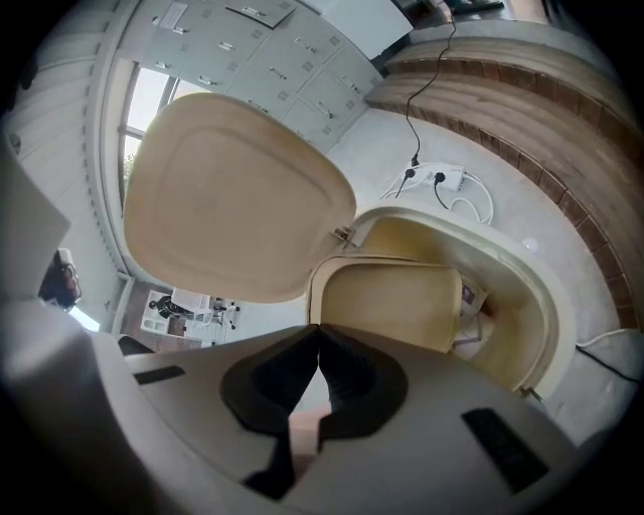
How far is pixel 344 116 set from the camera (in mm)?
992

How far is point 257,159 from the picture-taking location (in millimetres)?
114

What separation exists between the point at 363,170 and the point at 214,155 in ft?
2.886

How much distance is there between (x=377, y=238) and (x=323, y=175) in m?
0.111

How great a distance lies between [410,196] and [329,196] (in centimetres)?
53.5

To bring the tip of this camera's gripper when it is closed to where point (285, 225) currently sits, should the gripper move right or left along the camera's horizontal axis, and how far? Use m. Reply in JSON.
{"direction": "left", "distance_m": 0.032}

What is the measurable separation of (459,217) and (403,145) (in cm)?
79.1

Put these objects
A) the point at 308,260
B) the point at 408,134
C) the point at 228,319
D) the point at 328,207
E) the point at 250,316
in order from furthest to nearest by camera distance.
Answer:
the point at 228,319, the point at 250,316, the point at 408,134, the point at 308,260, the point at 328,207

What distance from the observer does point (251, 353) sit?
0.204 ft

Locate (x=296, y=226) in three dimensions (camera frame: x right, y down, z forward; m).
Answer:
(-0.027, -0.028, 0.168)

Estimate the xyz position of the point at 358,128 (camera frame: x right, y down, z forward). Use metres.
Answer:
(0.296, -0.963, 0.973)

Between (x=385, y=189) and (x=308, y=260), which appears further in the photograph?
(x=385, y=189)

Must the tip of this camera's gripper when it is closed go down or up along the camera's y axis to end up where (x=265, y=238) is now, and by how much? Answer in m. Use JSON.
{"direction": "up", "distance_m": 0.067}

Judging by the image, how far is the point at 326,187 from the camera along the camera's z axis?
6.08 inches

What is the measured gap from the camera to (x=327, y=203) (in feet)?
0.552

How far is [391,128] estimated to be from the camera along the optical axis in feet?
2.319

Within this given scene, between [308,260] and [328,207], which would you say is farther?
[308,260]

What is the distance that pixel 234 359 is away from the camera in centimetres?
5.6

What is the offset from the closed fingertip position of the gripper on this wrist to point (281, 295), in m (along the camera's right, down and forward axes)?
(-0.047, 0.007, 0.095)

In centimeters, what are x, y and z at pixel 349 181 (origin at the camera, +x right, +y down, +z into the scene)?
(17.8, -43.5, 87.9)

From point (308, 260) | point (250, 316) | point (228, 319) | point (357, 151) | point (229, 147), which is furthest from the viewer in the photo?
point (228, 319)

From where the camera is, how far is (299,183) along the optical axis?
0.142m

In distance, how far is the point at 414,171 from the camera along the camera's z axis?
517 mm

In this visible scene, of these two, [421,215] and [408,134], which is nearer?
[421,215]

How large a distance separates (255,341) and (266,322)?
4.706 ft

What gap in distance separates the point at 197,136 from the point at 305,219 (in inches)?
5.05

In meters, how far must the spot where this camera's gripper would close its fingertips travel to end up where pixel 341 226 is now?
0.124
